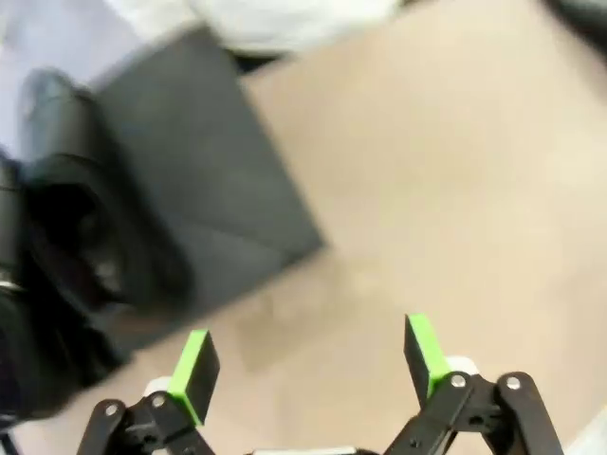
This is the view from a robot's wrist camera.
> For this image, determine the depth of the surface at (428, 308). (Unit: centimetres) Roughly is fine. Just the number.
31
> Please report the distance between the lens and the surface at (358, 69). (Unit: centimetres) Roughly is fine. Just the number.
39
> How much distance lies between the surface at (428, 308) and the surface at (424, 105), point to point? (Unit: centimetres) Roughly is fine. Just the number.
23
